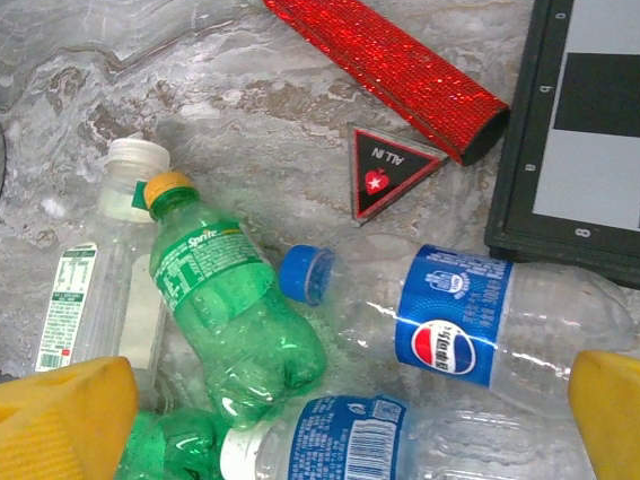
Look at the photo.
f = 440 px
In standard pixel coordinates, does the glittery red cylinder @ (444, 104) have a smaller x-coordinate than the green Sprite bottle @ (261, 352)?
no

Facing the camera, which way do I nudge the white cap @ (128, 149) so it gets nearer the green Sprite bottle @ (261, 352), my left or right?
left

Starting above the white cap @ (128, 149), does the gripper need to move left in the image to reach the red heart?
no

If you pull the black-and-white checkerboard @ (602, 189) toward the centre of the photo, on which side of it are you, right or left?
left

